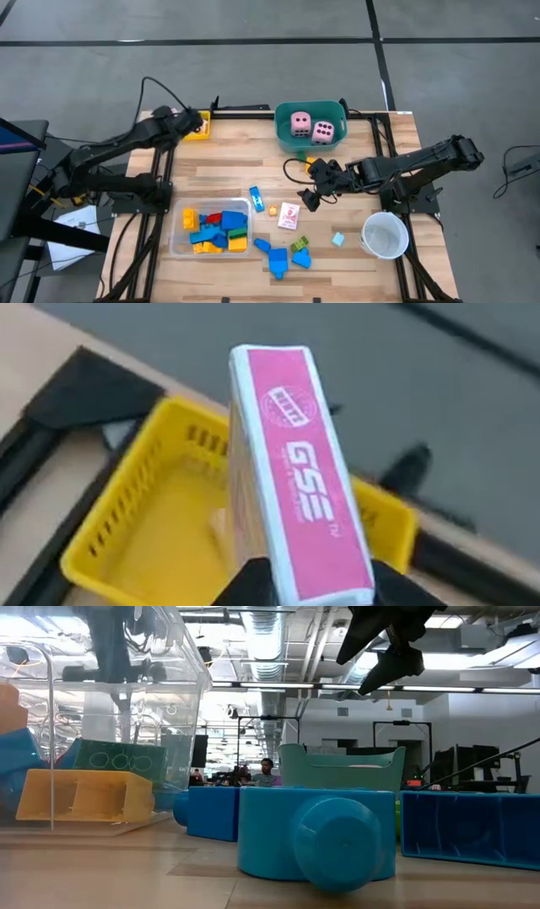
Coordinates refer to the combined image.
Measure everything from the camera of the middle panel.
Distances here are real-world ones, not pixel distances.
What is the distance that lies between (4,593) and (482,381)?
1718 millimetres

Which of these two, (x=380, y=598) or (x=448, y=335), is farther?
(x=448, y=335)

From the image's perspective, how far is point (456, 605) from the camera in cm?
33.3

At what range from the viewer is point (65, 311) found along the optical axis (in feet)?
4.916

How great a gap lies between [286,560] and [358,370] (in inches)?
62.99

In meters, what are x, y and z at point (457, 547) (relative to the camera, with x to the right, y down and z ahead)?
(0.121, 0.060, 0.342)

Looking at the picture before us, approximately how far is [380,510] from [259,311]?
4.815 feet

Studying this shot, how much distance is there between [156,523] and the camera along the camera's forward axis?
310 millimetres

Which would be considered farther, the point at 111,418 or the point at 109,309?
the point at 109,309

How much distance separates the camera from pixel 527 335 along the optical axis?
1931 mm

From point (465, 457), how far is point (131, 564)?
142.0cm

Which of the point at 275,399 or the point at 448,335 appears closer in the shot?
the point at 275,399

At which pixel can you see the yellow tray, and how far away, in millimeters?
[159, 505], 316 millimeters

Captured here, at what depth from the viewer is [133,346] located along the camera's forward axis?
1.496 meters

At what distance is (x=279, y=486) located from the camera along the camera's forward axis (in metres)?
0.104

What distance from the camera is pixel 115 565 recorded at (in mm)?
288

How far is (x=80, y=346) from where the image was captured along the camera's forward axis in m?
0.337

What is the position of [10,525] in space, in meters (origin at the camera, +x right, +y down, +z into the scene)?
(-0.143, 0.040, 0.294)
